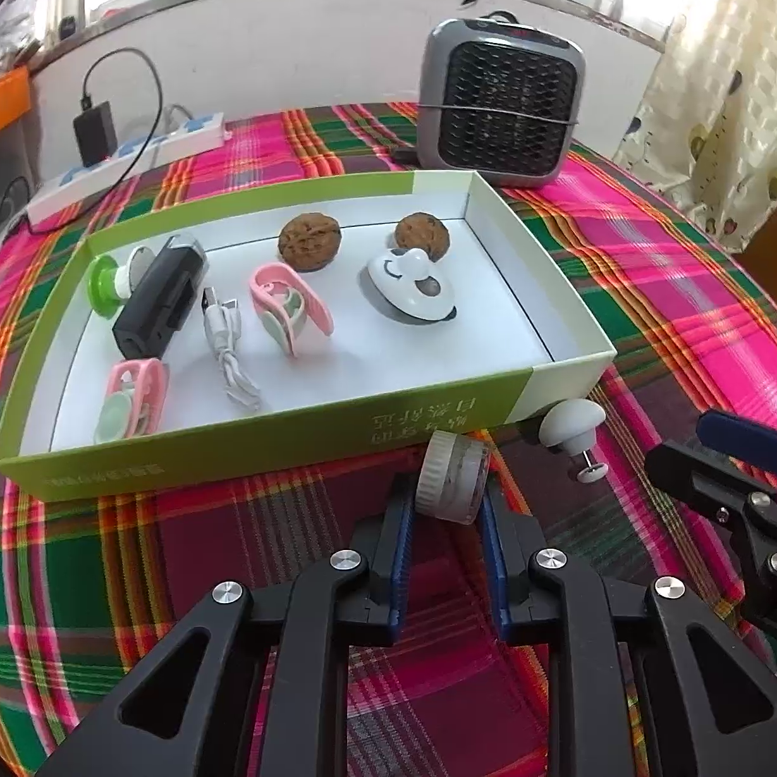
How long would a straight line from the small round jar at (452, 482) to the green-sided box at (293, 425) be?
48 mm.
Which one is deeper in the image, the green-sided box or the plaid cloth?
The plaid cloth.
How wide is the small round jar, for grasping purposes?
18 mm.
Guess how far the white mushroom-shaped knob is from the lens.
129 mm.
